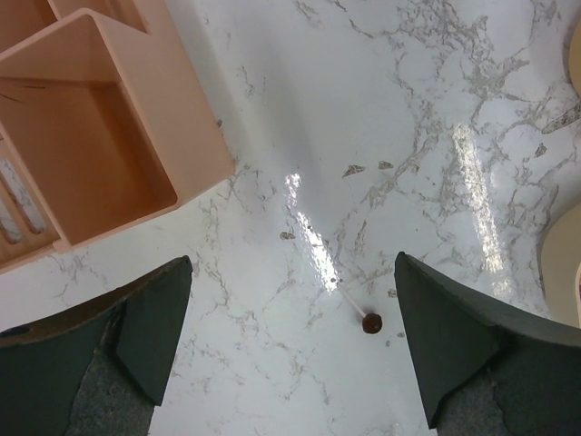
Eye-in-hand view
Question: What distance is the peach organizer at pixel (110, 135) from the camera at (millimetres)? Leave out the unit.
Answer: 222

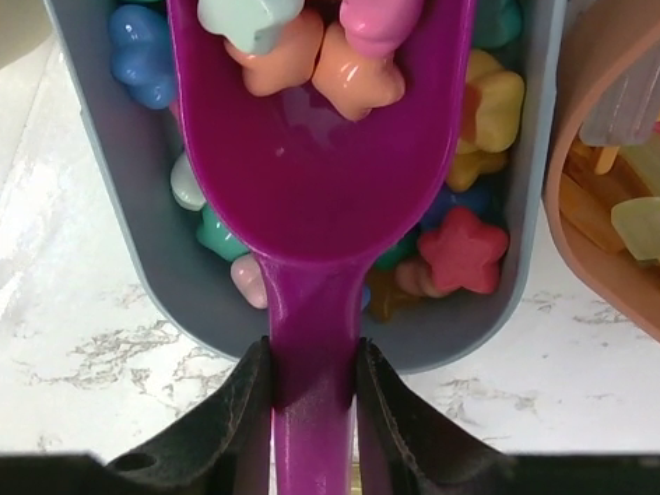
Question: What distance is the spot at pixel (403, 186) from the camera at (millimetres)? Leave out the unit.
Answer: 118

